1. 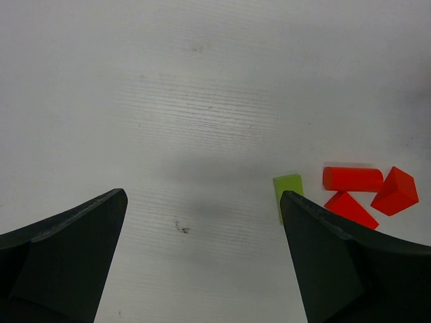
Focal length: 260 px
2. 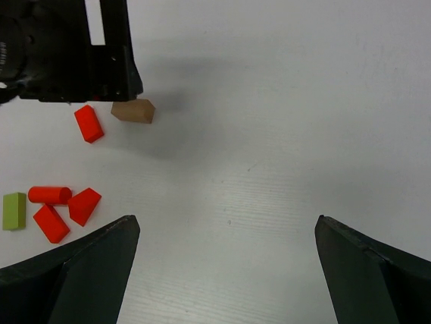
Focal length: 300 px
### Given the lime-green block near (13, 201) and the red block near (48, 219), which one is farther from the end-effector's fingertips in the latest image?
The lime-green block.

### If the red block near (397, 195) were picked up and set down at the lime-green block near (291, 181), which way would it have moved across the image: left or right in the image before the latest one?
Left.

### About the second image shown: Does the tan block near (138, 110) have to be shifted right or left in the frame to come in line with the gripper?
Right.

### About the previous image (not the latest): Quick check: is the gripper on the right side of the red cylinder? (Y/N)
N.

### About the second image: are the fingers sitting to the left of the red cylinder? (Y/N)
N.

